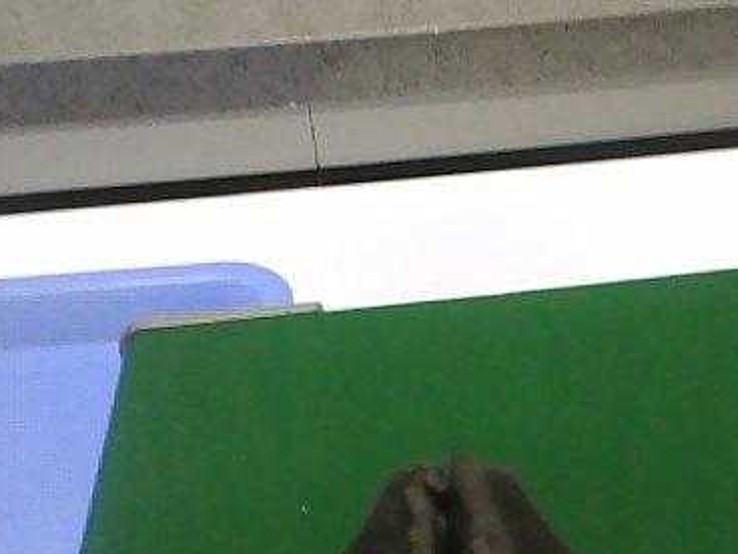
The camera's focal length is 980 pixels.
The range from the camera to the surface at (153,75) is 52.7 centimetres.
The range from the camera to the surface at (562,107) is 55.7 centimetres.
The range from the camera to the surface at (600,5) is 51.6 centimetres.
